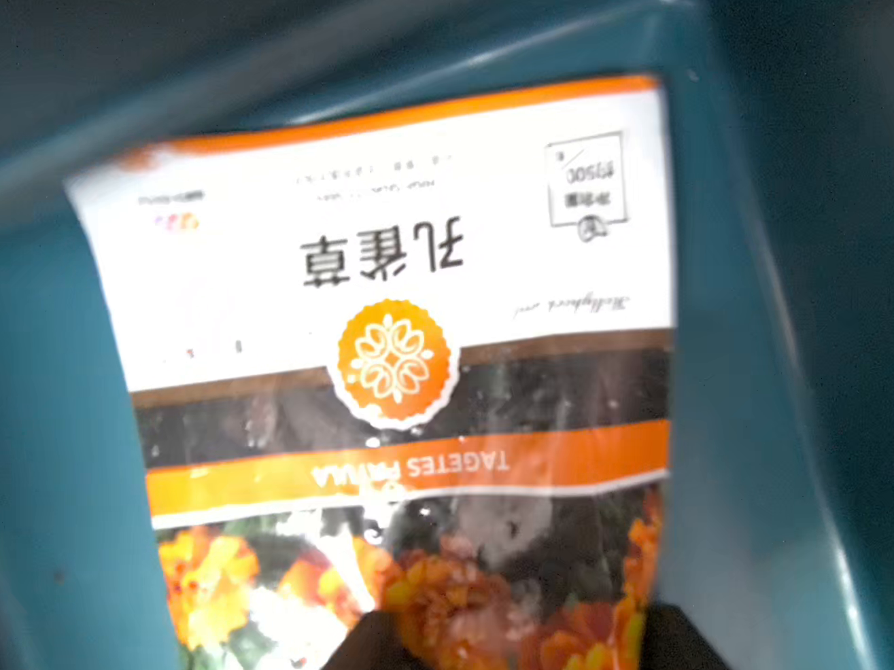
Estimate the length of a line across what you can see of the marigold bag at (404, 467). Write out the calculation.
Physical span ≈ 10.6 cm
Edge pixels: (150, 505), (667, 428)
Span in pixels = √((667 − 150)² + (505 − 428)²) = 523 px
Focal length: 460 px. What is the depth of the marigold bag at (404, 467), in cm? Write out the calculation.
Depth = focal length × physical span / span in pixels = 460 × 10.6 / 523 = 9.3 cm
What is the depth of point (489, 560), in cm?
8.7
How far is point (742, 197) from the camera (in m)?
0.096
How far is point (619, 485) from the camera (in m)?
0.089
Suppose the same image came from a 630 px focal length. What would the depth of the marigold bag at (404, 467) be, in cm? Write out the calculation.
Depth = focal length × physical span / span in pixels = 630 × 10.6 / 523 = 12.8 cm
